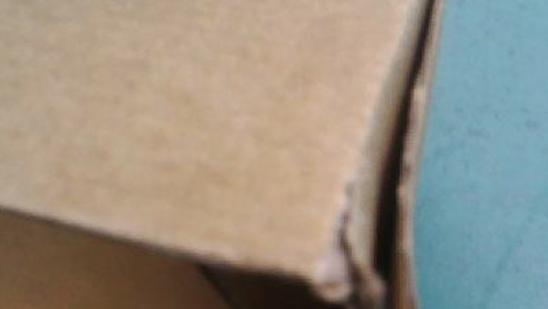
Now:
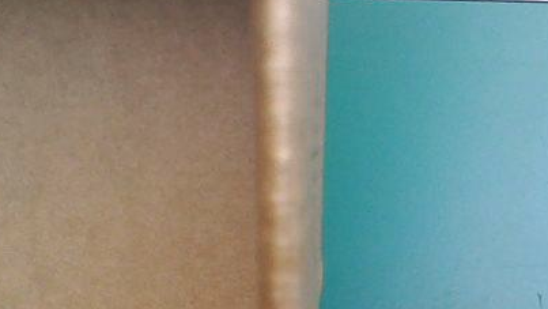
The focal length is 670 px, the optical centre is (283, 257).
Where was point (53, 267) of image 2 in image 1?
out of view
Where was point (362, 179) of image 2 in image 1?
out of view
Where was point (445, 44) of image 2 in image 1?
out of view
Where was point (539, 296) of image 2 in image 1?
out of view
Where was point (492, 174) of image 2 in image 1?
out of view
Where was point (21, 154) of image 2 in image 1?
out of view
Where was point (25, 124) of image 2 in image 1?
out of view
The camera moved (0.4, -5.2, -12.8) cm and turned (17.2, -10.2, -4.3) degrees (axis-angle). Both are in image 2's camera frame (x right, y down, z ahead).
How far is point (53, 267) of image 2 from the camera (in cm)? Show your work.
In image 1: out of view, so can't triangulate
Depth by eye ≈ 18.0 cm
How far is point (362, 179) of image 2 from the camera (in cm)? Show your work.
In image 1: out of view, so can't triangulate
Depth by eye ≈ 46.6 cm
